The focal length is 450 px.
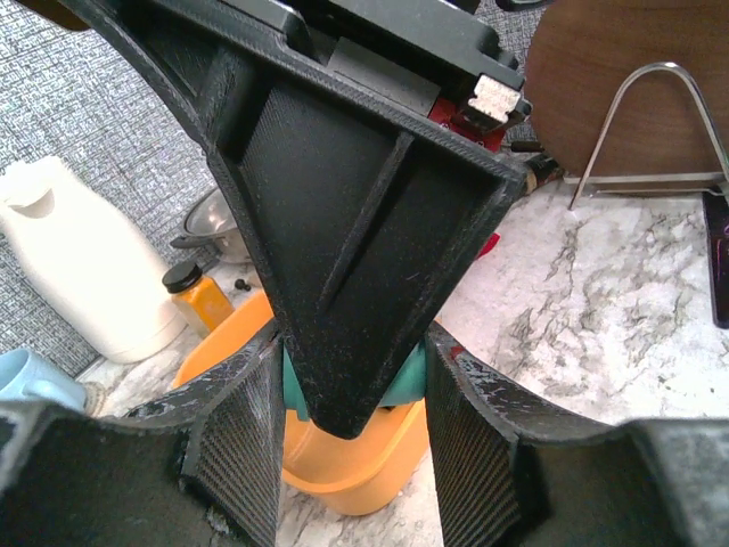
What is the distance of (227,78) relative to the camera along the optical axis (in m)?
0.09

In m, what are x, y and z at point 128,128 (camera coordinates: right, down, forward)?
(-0.347, -0.216, 0.650)

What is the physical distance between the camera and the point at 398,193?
0.10m

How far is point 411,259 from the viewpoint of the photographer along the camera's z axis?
0.333 feet

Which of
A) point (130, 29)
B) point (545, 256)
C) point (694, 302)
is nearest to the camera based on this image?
point (130, 29)

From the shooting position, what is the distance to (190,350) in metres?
0.55

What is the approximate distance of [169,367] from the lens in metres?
0.54

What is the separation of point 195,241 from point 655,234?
0.54 meters

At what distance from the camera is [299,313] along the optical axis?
110mm

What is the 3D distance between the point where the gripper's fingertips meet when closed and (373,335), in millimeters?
42

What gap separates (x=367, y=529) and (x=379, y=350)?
10.24 inches

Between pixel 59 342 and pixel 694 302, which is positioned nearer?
pixel 694 302

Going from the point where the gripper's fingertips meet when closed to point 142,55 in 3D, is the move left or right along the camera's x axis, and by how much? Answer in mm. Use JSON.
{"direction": "left", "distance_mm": 38}

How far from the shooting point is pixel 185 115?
92 mm

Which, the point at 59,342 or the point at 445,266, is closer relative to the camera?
the point at 445,266

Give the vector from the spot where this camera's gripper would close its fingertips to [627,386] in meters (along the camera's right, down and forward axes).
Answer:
(0.202, 0.065, 0.180)

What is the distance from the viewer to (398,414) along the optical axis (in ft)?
1.23

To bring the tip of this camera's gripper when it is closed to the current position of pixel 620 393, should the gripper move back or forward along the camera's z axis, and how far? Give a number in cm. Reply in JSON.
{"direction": "forward", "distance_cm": 17.8}

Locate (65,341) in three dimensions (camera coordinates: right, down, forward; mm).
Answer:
(-426, 94, 629)

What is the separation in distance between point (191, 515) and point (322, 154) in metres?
0.07

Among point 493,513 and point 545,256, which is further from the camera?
point 545,256

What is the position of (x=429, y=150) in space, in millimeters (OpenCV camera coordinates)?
(14, -26, 92)

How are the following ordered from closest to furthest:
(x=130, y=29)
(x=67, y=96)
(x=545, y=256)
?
1. (x=130, y=29)
2. (x=545, y=256)
3. (x=67, y=96)

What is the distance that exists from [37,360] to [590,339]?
57.0cm

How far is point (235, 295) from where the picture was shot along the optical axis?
61.4cm

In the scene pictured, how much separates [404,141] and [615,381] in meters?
0.33

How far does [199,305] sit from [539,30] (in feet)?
1.50
